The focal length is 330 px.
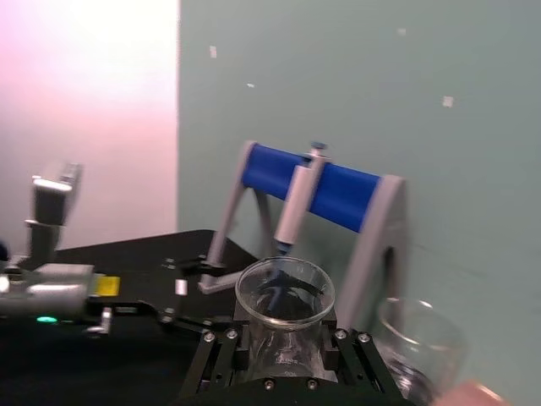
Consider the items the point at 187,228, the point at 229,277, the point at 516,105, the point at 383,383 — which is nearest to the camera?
the point at 383,383

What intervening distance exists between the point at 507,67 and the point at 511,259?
0.656 ft

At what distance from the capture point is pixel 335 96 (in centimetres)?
52.5

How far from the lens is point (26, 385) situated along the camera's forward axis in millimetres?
374

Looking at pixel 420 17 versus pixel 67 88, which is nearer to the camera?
pixel 420 17

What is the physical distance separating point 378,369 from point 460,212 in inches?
12.84

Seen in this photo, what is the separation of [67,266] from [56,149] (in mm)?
702

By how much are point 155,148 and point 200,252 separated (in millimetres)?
447

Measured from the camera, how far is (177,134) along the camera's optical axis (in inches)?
41.51

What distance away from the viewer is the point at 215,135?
0.861 m

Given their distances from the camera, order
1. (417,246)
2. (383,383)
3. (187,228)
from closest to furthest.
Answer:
(383,383)
(417,246)
(187,228)

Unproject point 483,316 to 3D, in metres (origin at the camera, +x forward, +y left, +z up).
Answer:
(0.379, -0.247, -0.131)

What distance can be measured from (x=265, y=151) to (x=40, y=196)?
1.107 ft

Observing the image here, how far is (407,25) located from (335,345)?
42.5 cm

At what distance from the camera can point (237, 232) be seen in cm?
81.1

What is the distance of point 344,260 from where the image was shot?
54.5 centimetres

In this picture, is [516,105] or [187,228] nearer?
[516,105]

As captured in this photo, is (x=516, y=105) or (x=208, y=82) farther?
(x=208, y=82)

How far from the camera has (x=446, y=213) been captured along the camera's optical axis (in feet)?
1.319

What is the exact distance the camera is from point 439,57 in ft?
1.281

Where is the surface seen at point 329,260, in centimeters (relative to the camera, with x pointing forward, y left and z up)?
(57.4, -10.5, -10.0)

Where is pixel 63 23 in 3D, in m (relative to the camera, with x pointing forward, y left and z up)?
(0.823, 0.510, 0.449)

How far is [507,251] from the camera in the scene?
13.92 inches
